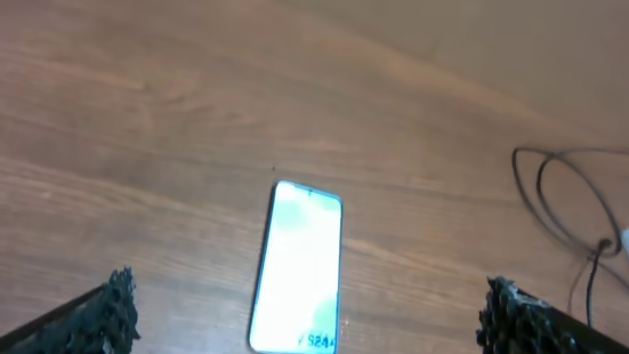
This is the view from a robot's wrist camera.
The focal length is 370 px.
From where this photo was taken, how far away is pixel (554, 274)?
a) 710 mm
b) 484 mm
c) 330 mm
b
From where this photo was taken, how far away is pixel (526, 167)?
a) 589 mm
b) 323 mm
a
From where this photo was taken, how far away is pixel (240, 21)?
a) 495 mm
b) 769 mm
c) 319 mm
a
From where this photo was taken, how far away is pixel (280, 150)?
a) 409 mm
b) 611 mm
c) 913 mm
a
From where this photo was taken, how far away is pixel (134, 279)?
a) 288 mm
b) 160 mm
a
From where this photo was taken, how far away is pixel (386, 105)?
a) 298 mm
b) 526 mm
b
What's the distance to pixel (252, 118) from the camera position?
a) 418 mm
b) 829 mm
a
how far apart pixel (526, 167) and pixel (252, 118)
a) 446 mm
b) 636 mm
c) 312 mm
a
